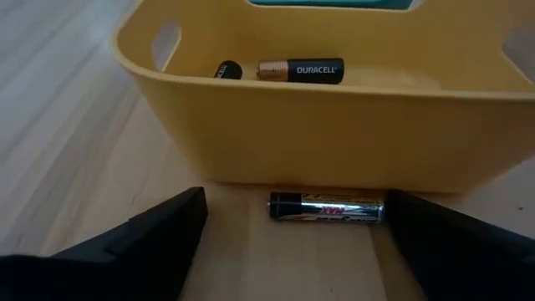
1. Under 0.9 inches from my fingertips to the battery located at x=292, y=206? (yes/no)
yes
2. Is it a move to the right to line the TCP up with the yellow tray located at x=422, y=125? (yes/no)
yes
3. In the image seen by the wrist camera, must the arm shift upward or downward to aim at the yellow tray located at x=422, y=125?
Up from the camera's view.
